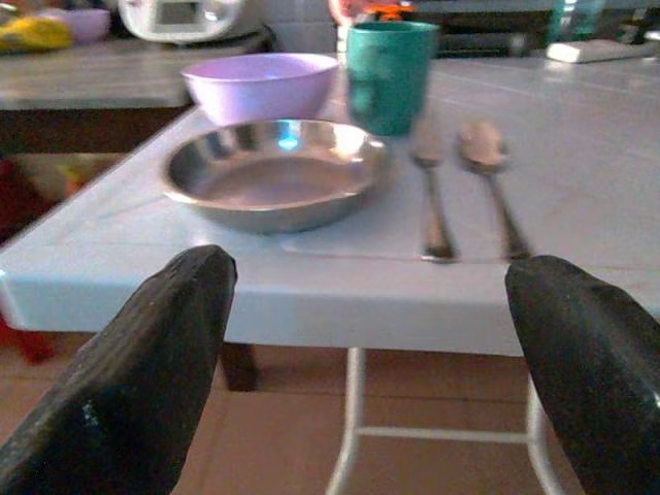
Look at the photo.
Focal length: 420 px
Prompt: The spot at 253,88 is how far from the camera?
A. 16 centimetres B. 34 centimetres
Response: B.

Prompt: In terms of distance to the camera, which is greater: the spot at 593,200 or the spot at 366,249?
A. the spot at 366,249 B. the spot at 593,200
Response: B.

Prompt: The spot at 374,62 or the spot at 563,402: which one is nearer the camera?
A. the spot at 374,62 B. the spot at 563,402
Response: B.

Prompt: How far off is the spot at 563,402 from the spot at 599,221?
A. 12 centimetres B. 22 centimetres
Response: B.

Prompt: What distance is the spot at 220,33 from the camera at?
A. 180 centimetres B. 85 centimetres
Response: B.

